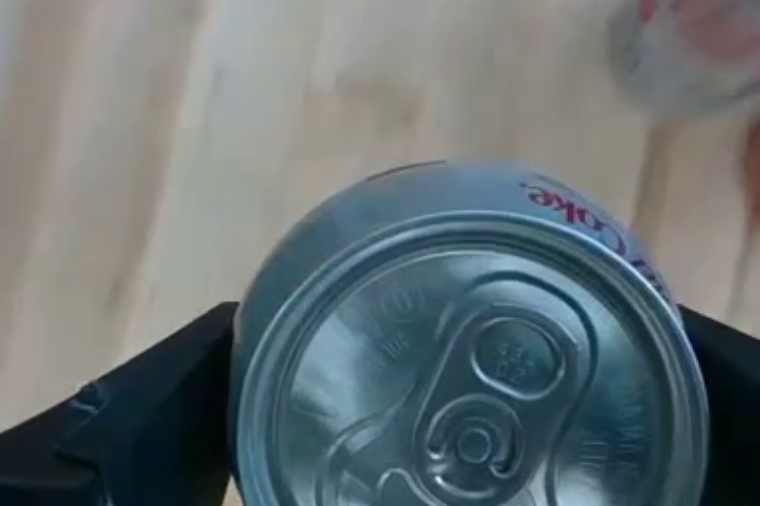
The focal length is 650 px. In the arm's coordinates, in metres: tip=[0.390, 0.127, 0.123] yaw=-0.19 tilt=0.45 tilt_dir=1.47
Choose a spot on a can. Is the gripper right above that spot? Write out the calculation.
Can: at (471, 399)
Where the gripper would land: (455, 337)
Gap right in the picture ~ 0.001 m
Gap up in the picture ~ -0.006 m
Picture right, in the arm's axes = (cos(yaw), sin(yaw)) = (cos(-0.19), sin(-0.19)) = (0.982, -0.189)
Picture up, in the arm's axes = (-sin(yaw), cos(yaw)) = (0.189, 0.982)
Move = gap right * picture right + gap up * picture up = 0.001 * (0.982, -0.189) + (-0.006) * (0.189, 0.982) = (0.000, -0.006) m
Target = tip + move = (0.390, 0.127) + (0.000, -0.006) = (0.390, 0.121) m
Length of the move = sqrt(0.000**2 + (-0.006)**2) = 0.006 m
Lined up (within 0.02 m)? 0.006 < 0.02, so yes
